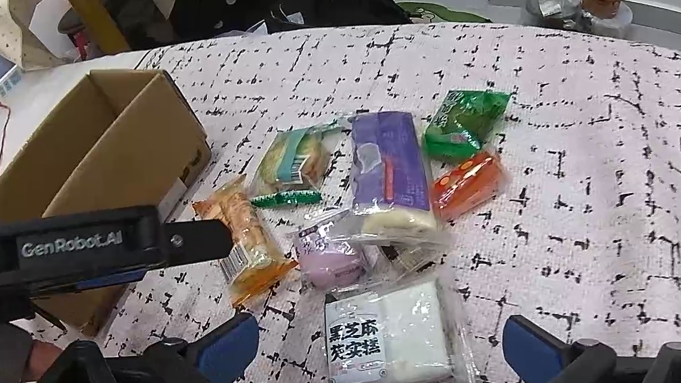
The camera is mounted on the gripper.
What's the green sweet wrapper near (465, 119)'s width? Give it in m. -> 0.04 m
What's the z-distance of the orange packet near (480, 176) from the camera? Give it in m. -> 0.23 m
